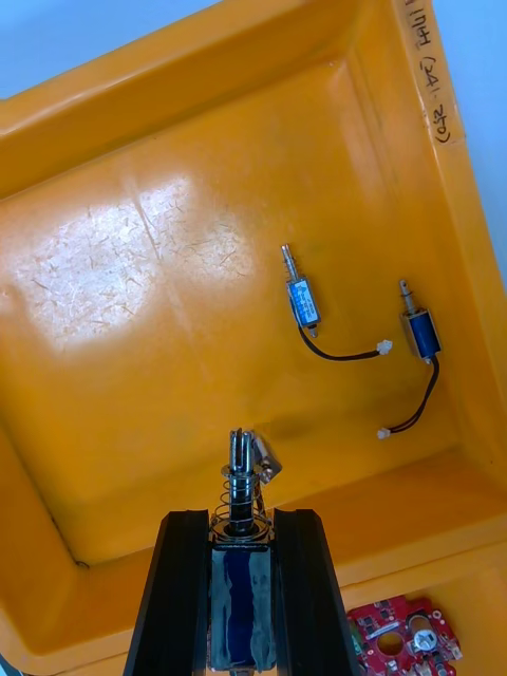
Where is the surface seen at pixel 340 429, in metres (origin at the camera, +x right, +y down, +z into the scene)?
(0.068, 0.071, 0.289)

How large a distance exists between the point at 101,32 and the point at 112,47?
0.010m

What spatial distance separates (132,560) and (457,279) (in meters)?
0.295

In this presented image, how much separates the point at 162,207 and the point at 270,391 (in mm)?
141

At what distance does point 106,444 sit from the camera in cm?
29.6

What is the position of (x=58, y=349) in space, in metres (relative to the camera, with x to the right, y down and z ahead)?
(-0.127, 0.015, 0.284)

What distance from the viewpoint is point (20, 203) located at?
0.265 m

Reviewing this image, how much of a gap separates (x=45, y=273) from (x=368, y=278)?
212 mm

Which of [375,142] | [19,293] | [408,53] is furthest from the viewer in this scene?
[19,293]

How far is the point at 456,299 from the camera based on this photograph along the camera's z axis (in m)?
0.225

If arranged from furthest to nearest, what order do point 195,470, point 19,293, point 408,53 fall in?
point 195,470, point 19,293, point 408,53

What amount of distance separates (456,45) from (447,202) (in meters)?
0.119

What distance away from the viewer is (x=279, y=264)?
26.8 centimetres

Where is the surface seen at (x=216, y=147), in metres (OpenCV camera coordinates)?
(-0.017, -0.112, 0.256)

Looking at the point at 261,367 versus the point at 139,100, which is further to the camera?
the point at 261,367

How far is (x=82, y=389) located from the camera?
0.947 feet

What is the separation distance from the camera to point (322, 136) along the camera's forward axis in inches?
9.96

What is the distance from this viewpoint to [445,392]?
0.921 ft

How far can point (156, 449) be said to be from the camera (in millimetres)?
296

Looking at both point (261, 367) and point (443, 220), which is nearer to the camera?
point (443, 220)

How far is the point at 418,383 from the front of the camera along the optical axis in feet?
0.922

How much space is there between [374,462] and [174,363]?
0.515 feet

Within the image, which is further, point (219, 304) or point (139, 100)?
point (219, 304)
